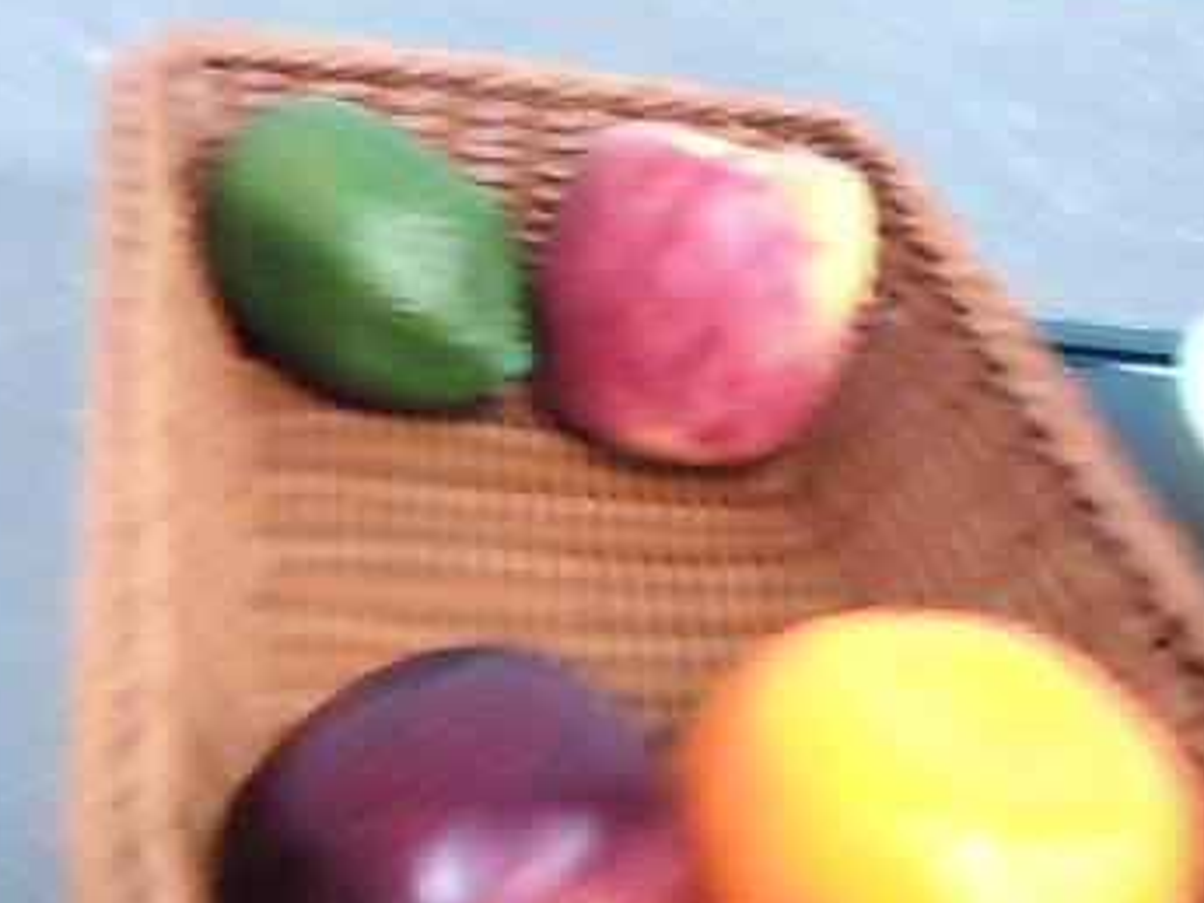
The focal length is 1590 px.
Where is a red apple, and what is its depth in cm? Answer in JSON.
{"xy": [705, 281], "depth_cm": 32.6}
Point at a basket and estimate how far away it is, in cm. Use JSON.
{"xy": [278, 537], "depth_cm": 33.2}
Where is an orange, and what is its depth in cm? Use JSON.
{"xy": [946, 827], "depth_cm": 22.2}
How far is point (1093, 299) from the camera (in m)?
0.49
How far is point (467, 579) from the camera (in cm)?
33.4
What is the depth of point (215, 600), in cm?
27.6
